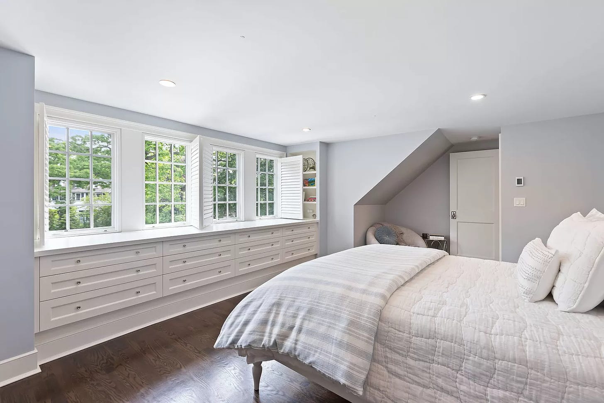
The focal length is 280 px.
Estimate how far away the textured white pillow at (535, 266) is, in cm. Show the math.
Edges: (546, 246), (525, 300)
Real span ~ 29.6 cm
Apparent span = sqrt((546 - 525)**2 + (300 - 246)**2) = 58 px
Distance = focal length * real span / apparent span = 280 * 29.6 / 58 = 142.9 cm
